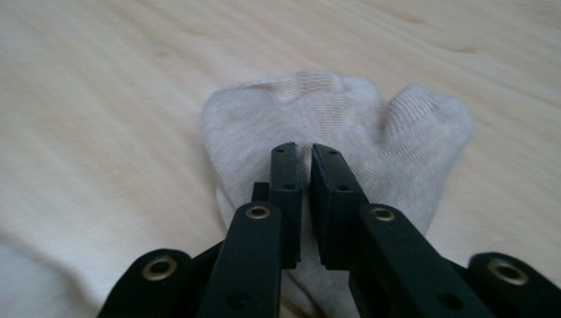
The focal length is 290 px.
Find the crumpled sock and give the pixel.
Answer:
(344,125)

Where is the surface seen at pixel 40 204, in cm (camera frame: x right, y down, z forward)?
(-8.9, 1.7, 10.6)

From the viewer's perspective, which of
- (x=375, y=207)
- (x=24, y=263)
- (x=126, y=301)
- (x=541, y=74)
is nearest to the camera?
(x=126, y=301)

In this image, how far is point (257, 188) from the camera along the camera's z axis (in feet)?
0.279

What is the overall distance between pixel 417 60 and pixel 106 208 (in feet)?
0.533

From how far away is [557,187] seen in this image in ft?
0.417

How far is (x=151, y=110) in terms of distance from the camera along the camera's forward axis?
126mm

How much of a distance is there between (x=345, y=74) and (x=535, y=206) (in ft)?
0.330

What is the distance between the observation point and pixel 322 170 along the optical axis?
0.083 metres

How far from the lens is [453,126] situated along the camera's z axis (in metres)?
0.114

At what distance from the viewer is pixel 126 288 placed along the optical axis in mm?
52

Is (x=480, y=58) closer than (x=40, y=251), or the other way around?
(x=40, y=251)

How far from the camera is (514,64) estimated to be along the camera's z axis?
158 millimetres

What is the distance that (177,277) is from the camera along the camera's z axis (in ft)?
0.181

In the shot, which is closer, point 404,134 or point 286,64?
point 404,134

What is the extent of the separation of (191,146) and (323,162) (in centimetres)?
6.1

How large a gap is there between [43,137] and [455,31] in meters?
0.215

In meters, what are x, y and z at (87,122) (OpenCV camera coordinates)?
(-0.082, -0.015, 0.122)
